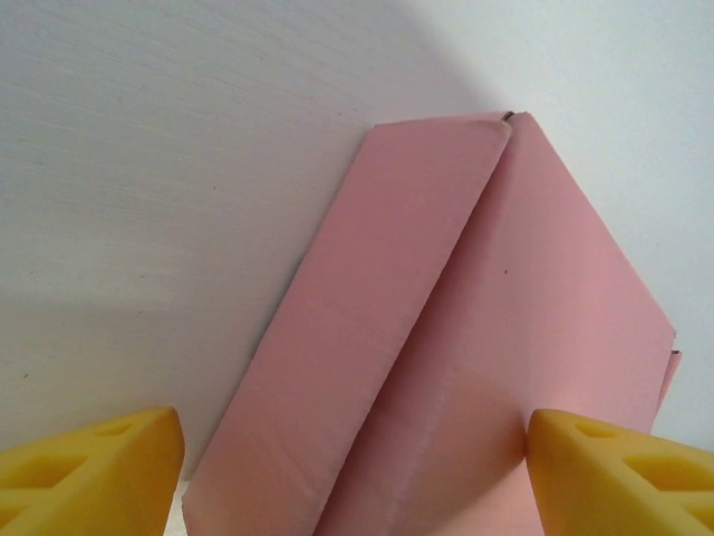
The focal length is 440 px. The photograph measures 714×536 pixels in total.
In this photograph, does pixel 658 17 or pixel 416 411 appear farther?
pixel 658 17

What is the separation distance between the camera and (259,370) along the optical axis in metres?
0.10

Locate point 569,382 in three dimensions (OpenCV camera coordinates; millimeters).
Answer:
(53, 28, 107)

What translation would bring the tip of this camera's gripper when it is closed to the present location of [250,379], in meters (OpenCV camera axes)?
(-0.026, -0.009, 0.008)

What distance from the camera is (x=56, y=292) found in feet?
0.27

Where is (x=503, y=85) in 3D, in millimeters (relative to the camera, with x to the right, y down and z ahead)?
(48, -58, 138)

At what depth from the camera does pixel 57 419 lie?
0.09m

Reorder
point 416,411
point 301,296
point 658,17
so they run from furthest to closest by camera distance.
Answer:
1. point 658,17
2. point 301,296
3. point 416,411

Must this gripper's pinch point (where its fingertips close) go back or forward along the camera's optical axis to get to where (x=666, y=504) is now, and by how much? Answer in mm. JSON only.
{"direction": "back", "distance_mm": 35}

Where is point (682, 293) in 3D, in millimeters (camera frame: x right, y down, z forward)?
(235, 18, 310)

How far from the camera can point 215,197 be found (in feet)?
0.31

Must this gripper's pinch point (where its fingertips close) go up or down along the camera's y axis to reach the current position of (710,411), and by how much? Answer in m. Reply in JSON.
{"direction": "down", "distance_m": 0.101}

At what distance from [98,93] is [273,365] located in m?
0.06

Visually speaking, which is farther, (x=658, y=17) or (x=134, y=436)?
(x=658, y=17)

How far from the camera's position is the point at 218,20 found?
0.279ft

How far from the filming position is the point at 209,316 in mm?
102

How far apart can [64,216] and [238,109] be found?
0.129 feet

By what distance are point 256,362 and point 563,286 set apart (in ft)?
0.24

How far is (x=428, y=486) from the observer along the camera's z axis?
0.08m

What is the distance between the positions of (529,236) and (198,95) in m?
0.07

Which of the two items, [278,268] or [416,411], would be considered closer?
[416,411]

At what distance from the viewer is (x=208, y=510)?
0.302 feet

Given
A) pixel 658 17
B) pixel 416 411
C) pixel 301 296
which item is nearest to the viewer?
pixel 416 411

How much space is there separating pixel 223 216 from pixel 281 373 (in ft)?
0.12

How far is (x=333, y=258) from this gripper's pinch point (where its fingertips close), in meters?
0.04

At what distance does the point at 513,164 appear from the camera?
8.2cm

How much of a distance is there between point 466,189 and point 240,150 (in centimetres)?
4.9
